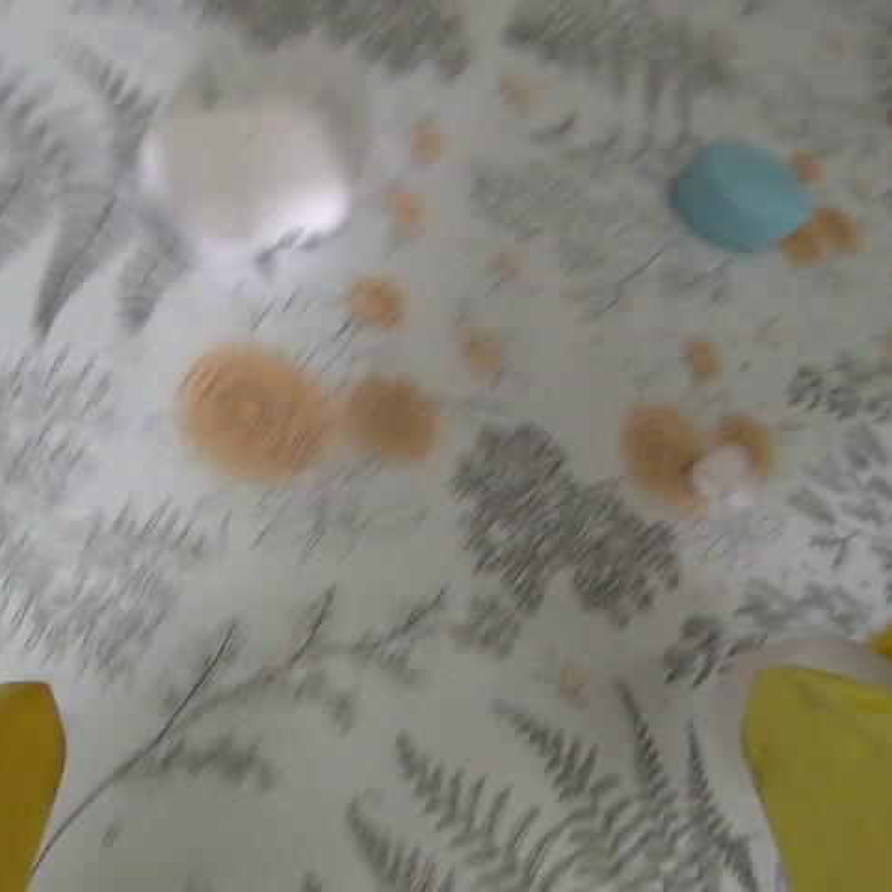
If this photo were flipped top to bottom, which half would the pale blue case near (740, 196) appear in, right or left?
right
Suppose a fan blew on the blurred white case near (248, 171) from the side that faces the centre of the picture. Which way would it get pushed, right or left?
left
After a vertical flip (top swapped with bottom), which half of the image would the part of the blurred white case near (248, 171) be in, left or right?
left
